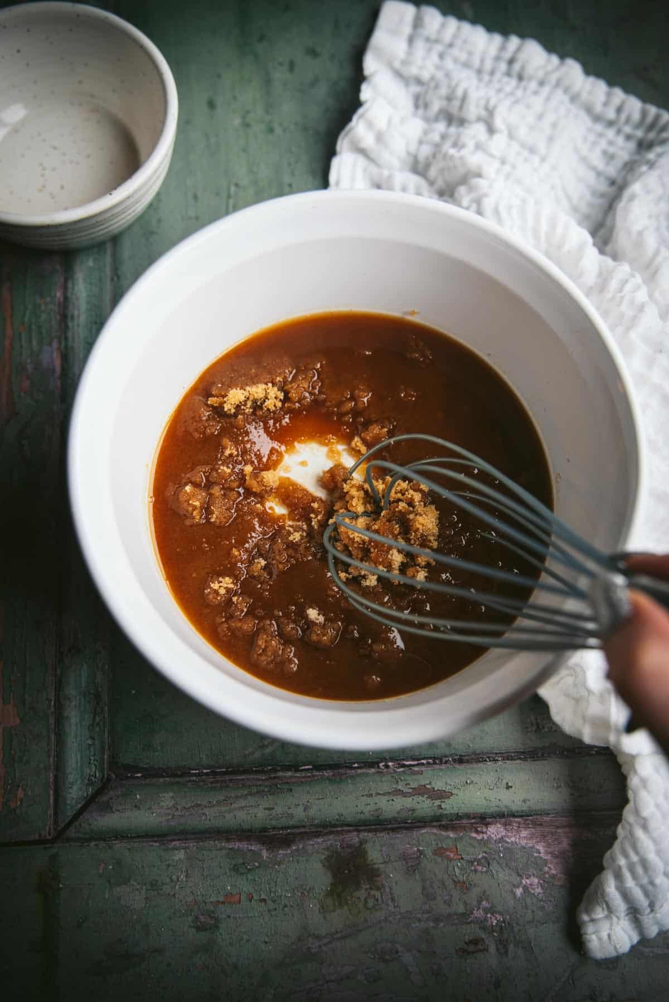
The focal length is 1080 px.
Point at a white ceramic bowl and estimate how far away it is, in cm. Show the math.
Pixel: (318, 280)
Edge pixels: (85, 548), (578, 296)
Size in the image = sqrt((578 - 85)^2 + (548 - 296)^2) = 554 px
True size ≈ 24.4 cm
Distance = focal length * true size / size in the image = 1080 * 24.4 / 554 = 47.6 cm
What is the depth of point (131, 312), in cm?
46.0
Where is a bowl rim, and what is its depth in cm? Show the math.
Pixel: (272, 703)
Edge pixels: (272, 734), (388, 193)
Size in the image = sqrt((388 - 272)^2 + (734 - 193)^2) = 553 px
True size ≈ 22.2 cm
Distance = focal length * true size / size in the image = 1080 * 22.2 / 553 = 43.4 cm
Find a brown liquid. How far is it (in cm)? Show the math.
Pixel: (263, 445)
Edge pixels: (257, 674), (413, 322)
Size in the image = sqrt((413 - 257)^2 + (674 - 322)^2) = 385 px
True size ≈ 18.4 cm
Distance = focal length * true size / size in the image = 1080 * 18.4 / 385 = 51.6 cm
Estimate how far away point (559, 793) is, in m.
0.528
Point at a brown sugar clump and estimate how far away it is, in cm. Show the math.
Pixel: (387, 524)
Edge pixels: (328, 470), (426, 578)
Size in the image = sqrt((426 - 328)^2 + (578 - 470)^2) = 146 px
True size ≈ 6.8 cm
Distance = focal length * true size / size in the image = 1080 * 6.8 / 146 = 50.3 cm
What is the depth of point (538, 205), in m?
0.566
